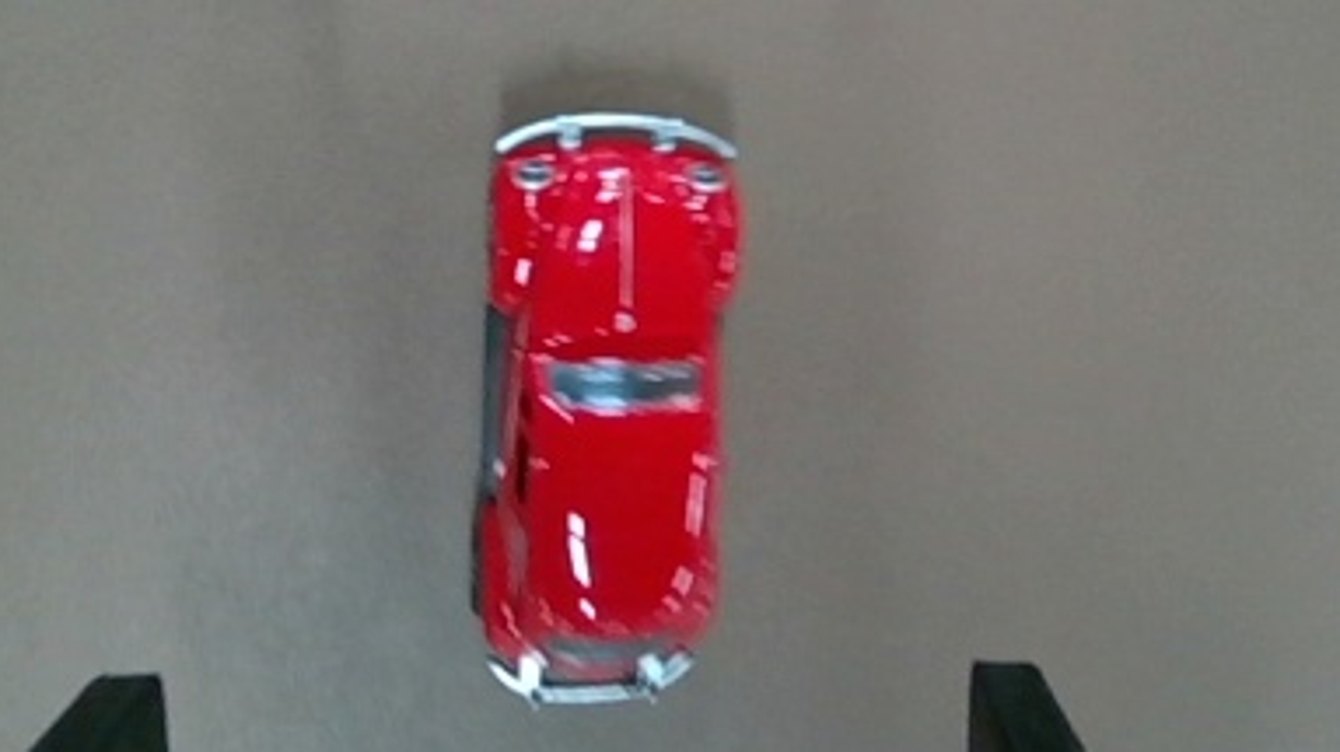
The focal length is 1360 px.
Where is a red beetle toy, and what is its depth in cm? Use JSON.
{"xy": [603, 414], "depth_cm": 22.8}
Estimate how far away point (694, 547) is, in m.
0.239
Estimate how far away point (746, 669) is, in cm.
28.3
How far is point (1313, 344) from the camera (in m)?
0.293
